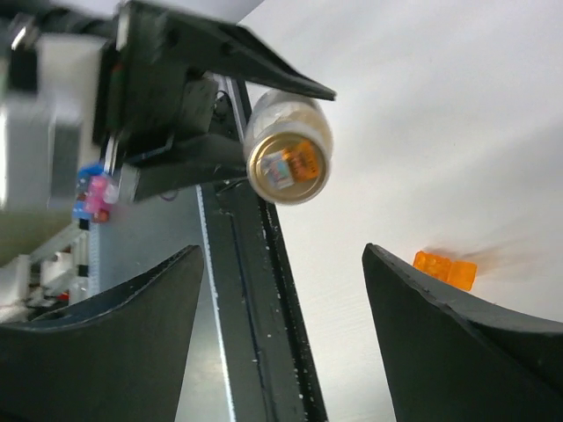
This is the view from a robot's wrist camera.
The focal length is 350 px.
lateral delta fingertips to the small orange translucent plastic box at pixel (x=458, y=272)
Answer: Right 18.1cm.
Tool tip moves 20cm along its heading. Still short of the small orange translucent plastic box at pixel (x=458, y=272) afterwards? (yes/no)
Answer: No.
